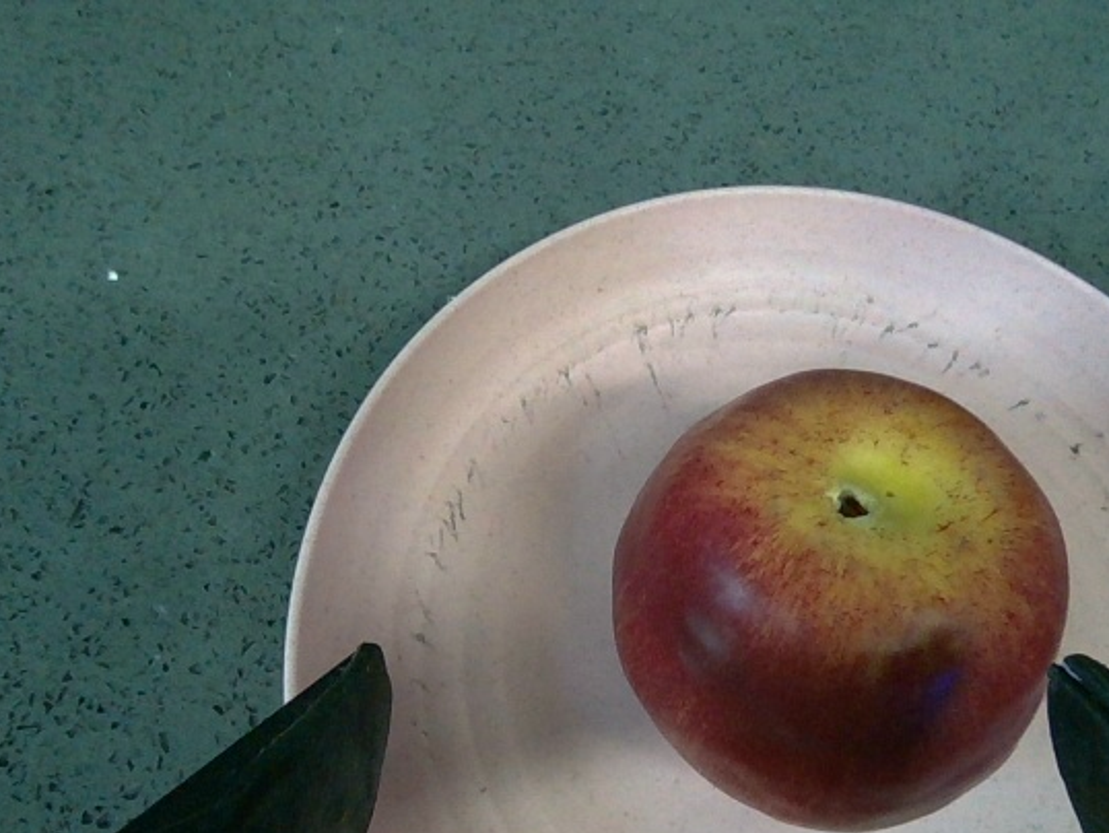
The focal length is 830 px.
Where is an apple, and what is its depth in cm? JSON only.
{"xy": [842, 568], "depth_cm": 11.8}
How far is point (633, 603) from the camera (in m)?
0.14
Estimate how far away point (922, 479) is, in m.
0.13
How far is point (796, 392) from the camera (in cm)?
13.8
